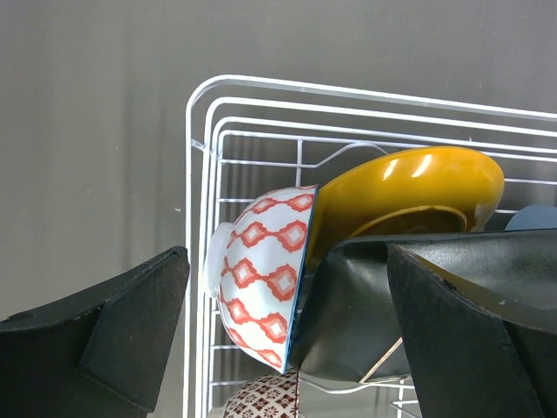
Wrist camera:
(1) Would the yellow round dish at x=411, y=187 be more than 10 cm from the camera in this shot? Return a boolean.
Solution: True
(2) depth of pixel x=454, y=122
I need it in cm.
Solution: 31.7 cm.
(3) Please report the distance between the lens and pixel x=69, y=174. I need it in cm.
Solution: 26.0 cm.
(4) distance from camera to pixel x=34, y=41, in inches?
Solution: 9.7 in.
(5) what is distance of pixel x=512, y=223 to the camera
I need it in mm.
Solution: 323 mm.
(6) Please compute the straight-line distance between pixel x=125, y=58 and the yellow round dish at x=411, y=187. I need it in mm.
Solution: 226 mm.
